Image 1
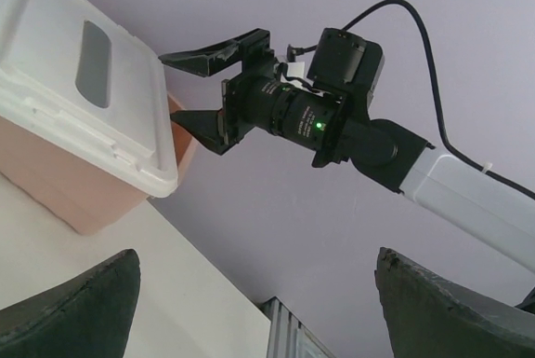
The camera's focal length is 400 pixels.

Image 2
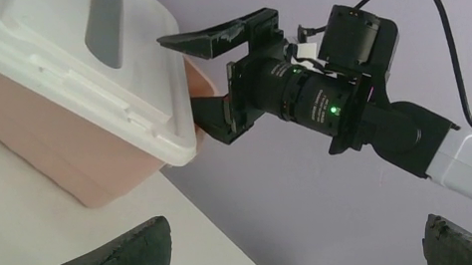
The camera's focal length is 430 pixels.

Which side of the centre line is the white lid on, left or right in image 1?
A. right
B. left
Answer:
B. left
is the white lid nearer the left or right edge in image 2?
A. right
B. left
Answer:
B. left
